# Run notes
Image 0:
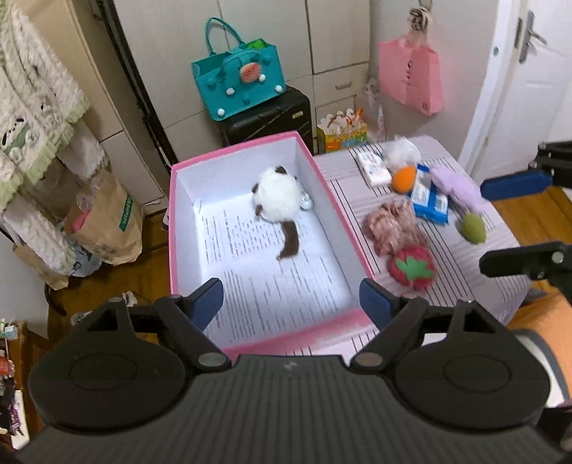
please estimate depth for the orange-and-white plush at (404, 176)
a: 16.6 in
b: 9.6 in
a: 16.6 in
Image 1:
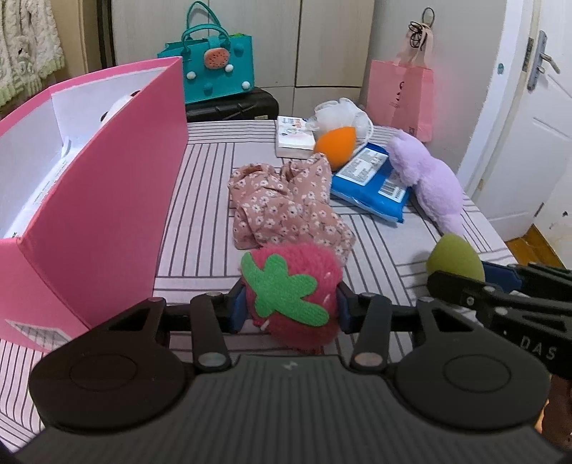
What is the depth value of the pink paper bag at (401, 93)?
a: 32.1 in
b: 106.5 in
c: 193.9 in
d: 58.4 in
a: 32.1 in
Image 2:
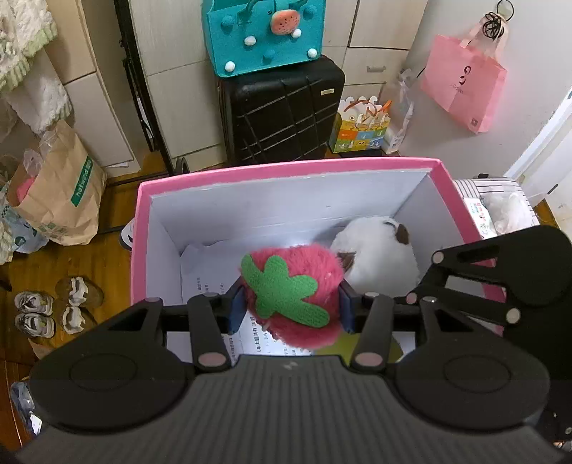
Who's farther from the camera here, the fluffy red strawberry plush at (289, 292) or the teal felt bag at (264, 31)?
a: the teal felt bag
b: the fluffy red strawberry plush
a: the teal felt bag
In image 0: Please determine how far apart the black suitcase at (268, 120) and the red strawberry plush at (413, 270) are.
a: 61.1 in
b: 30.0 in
b: 30.0 in
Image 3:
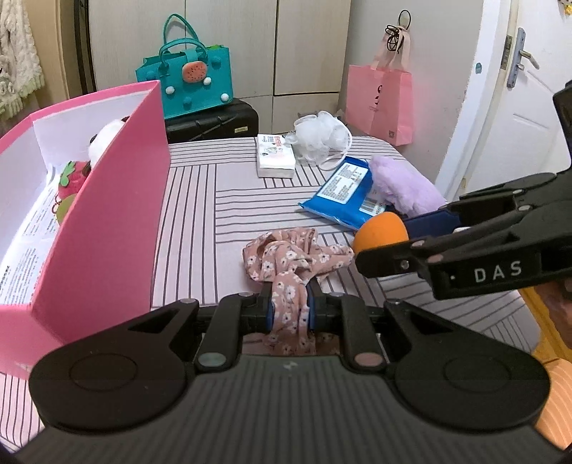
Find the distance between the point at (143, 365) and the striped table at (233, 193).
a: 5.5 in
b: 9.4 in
b: 9.4 in
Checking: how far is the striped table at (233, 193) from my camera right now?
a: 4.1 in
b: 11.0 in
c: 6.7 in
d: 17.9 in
b: 11.0 in
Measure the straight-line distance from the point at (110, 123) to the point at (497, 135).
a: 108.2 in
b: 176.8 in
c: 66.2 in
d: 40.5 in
d: 40.5 in
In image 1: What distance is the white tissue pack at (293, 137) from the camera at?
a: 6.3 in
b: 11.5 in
b: 11.5 in
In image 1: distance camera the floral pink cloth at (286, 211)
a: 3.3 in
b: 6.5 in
b: 6.5 in
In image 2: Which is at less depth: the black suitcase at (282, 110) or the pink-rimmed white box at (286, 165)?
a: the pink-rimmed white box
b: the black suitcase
a: the pink-rimmed white box
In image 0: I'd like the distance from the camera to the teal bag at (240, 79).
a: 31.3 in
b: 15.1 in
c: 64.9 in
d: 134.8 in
a: 31.3 in
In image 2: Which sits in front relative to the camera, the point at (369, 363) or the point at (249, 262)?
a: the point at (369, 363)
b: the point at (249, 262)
a: the point at (369, 363)
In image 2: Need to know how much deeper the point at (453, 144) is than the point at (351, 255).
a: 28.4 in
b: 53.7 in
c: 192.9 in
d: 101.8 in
a: 28.4 in
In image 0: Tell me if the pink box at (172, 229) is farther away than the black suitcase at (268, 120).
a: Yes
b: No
b: No
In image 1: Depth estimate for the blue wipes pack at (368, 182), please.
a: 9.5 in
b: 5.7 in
a: 9.5 in
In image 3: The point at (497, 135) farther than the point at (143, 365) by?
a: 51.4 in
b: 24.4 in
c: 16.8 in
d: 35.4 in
b: 24.4 in
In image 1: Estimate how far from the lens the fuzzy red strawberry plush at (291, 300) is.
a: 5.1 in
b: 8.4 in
a: 5.1 in
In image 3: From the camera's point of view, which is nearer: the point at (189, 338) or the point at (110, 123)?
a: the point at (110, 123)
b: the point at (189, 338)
b: the point at (189, 338)
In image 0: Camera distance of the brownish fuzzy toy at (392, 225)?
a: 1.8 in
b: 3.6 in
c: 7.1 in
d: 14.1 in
d: 14.1 in
